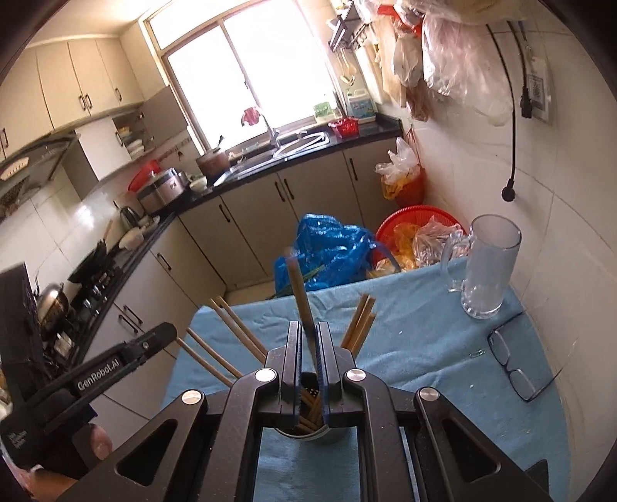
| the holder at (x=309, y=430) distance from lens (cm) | 20 |
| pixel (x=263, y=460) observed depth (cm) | 26 |
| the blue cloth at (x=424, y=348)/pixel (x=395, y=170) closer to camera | blue cloth at (x=424, y=348) |
